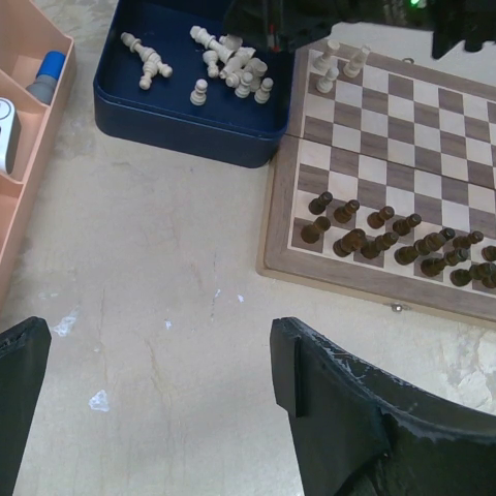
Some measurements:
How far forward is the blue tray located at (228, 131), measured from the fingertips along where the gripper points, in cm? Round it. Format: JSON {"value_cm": 27}
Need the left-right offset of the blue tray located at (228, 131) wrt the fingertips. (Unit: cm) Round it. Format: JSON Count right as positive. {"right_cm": 4}
